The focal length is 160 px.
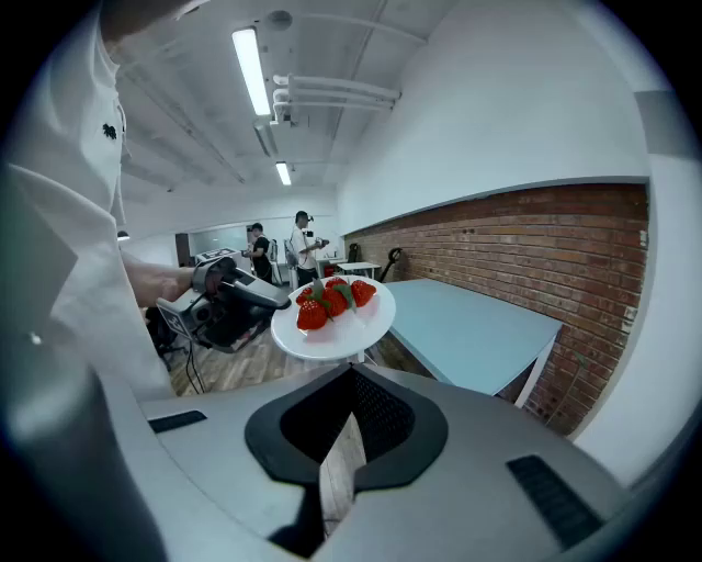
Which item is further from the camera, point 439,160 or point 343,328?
point 439,160

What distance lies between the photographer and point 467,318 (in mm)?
709

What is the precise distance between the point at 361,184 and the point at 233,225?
403.3 centimetres

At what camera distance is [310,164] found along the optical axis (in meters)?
3.330

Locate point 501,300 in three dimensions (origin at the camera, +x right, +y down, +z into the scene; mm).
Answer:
(956, 129, 856)

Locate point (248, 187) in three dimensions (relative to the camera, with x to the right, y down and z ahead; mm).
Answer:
(-3097, -2752, 4056)

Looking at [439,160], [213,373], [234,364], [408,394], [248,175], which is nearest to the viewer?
[408,394]

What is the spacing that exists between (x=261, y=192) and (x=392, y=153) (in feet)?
13.804

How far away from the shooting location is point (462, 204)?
107.7cm

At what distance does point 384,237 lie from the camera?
2.412 metres

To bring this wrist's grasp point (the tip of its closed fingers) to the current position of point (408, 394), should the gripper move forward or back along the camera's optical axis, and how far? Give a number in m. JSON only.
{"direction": "back", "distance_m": 0.038}

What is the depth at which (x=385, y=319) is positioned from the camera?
0.579ft

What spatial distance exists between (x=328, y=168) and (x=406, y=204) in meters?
3.022

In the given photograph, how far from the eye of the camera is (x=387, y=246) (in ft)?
7.736

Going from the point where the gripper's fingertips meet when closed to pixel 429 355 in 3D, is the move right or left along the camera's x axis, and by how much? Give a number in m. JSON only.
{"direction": "right", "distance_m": 0.265}

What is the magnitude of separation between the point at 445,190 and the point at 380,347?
1.610 meters

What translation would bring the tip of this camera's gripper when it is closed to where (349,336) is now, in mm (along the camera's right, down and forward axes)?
(3, 5, 61)

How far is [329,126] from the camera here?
2.154 meters

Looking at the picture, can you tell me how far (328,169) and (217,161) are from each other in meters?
2.672

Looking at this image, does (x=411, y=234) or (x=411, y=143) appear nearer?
(x=411, y=143)

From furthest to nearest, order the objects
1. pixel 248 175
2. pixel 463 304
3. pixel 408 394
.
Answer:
pixel 248 175 > pixel 463 304 > pixel 408 394

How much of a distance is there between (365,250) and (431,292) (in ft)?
7.323

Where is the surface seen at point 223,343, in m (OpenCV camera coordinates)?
(-0.173, 0.084, 0.180)

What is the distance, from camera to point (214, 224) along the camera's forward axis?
13.113 feet

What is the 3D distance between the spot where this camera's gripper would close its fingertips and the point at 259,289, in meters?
0.159

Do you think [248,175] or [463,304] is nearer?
[463,304]

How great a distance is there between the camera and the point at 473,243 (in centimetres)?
104.4
